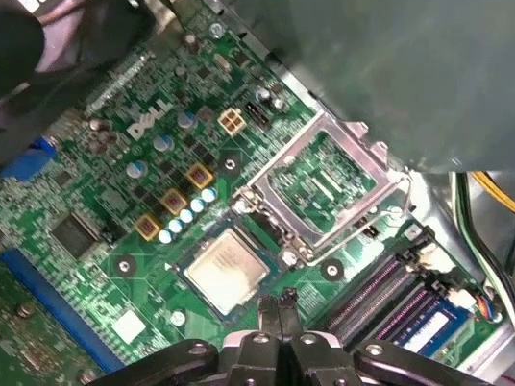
the green motherboard camera distance: 8 inches
the small white sticker depth from viewpoint: 8 inches
